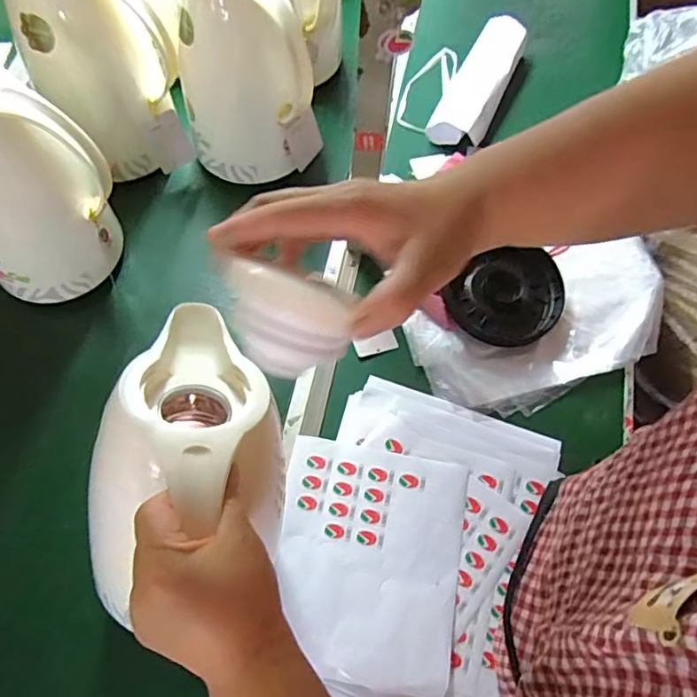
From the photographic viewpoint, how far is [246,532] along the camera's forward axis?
0.294 metres

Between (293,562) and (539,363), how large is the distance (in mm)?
354

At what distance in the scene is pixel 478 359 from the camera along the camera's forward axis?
635mm

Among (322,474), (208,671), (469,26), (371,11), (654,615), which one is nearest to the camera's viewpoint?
(654,615)

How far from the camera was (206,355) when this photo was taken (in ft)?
1.310

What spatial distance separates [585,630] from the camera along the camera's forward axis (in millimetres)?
272

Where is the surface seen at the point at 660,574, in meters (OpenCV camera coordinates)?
(0.151, 0.111, 0.262)

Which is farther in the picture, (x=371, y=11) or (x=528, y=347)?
(x=528, y=347)

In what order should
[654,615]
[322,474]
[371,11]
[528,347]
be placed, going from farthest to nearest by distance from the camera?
[528,347] → [322,474] → [371,11] → [654,615]

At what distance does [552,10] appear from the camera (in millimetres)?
974

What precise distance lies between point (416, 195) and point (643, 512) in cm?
21.1

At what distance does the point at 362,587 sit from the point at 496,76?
734 mm

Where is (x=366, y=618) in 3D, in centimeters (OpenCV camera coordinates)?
(1.7, 25.7, 49.1)

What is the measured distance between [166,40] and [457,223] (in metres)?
0.512

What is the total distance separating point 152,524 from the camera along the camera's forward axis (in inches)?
10.72

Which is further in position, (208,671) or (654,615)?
(208,671)

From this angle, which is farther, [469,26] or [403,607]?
[469,26]

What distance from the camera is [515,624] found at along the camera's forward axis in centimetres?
39.0

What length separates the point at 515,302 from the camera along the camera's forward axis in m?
0.655

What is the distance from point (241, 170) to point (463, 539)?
1.744 ft

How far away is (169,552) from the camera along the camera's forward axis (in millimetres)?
263

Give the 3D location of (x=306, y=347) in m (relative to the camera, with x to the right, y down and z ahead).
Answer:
(-0.022, 0.001, 0.284)

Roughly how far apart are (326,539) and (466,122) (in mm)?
630
